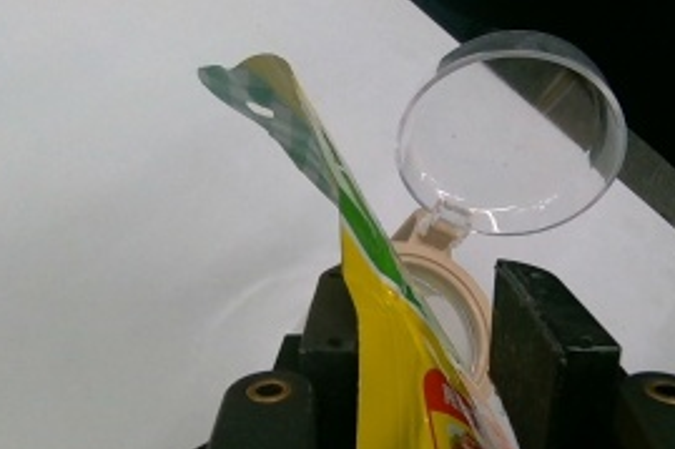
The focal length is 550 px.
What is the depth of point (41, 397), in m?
0.248
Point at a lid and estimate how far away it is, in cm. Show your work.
Pixel: (513, 126)
Edge pixels: (447, 222), (581, 53)
Apparent size = √((581 − 447)² + (222 − 53)²) = 216 px
Physical size ≈ 8.0 cm
Distance = focal length × physical size / apparent size = 550 × 8.0 / 216 = 20.4 cm
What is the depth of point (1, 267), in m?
0.262
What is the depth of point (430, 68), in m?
0.406
